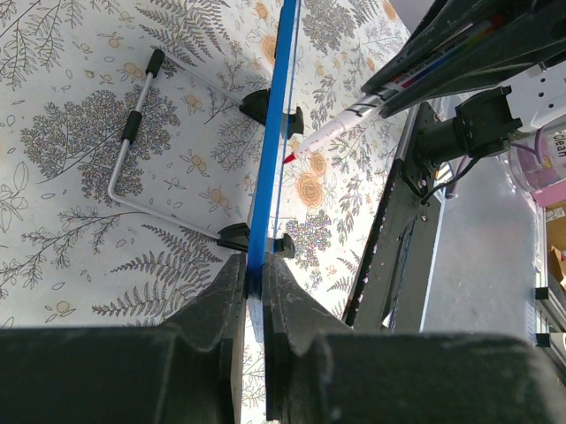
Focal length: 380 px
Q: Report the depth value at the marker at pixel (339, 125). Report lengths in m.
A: 0.195 meters
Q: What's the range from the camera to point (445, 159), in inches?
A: 24.3 inches
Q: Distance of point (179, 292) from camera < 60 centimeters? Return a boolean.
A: True
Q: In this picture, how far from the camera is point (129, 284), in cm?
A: 27.7 centimeters
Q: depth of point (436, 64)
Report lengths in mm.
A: 189 millimeters
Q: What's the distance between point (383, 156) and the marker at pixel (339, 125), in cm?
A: 38.9 centimeters
